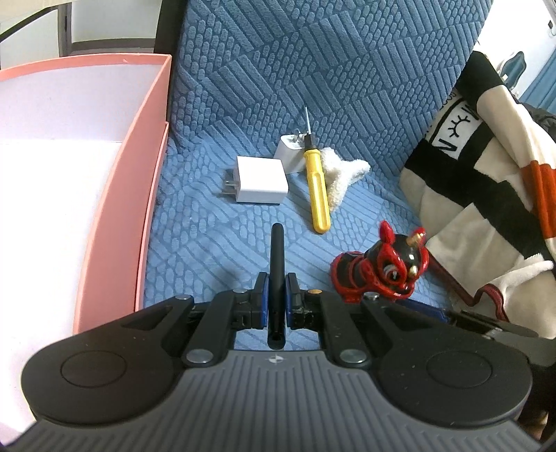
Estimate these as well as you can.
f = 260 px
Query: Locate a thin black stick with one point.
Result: 277,264
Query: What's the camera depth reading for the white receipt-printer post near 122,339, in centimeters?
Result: not found
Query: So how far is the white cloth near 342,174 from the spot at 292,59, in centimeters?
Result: approx. 15.2 cm
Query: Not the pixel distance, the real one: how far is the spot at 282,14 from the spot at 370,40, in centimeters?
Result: approx. 10.8 cm
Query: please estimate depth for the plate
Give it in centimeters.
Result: no plate in view
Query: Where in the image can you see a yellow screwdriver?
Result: 317,190
